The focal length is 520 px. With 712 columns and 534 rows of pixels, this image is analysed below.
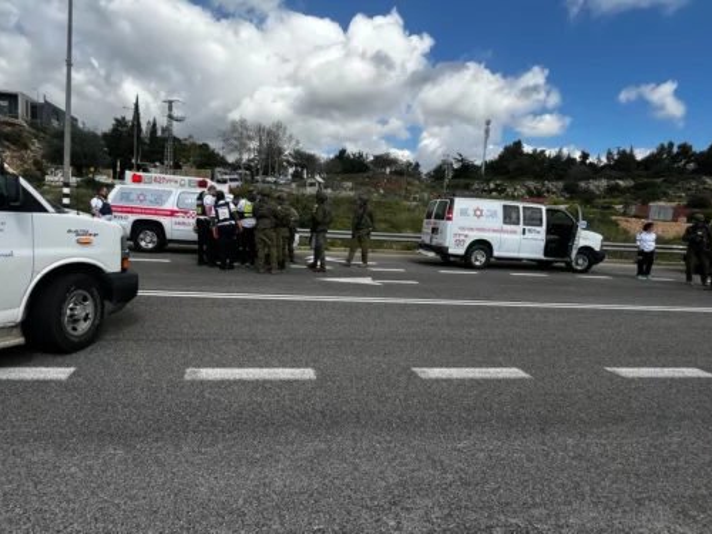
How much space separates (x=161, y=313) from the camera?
6.47 m

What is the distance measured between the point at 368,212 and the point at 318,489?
10.4 metres

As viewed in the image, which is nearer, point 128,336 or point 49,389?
point 49,389

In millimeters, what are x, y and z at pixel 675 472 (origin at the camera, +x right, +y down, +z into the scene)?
(1855, 1195, 3171)

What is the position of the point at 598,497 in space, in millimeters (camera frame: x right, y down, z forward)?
(1263, 1206, 2821)

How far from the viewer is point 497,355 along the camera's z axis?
552 centimetres

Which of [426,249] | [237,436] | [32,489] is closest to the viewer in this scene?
[32,489]

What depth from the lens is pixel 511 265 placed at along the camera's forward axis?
16.5 m

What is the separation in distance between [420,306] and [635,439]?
14.8 feet

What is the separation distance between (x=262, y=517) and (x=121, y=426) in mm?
1362

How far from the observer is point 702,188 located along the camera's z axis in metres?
80.6

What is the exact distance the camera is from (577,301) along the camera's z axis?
9453mm

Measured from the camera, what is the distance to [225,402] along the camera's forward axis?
3.77m

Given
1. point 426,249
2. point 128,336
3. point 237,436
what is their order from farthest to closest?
point 426,249 > point 128,336 > point 237,436

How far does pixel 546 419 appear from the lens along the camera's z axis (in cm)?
386

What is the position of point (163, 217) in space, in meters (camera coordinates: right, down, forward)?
(-5.16, -1.33, 13.71)

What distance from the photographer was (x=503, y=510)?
2645mm

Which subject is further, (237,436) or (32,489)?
(237,436)

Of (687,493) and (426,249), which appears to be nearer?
(687,493)

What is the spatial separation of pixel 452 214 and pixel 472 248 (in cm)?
110

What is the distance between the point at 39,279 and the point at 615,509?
4.47m

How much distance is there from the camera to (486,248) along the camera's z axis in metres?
14.6

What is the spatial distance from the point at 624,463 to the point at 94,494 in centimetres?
297
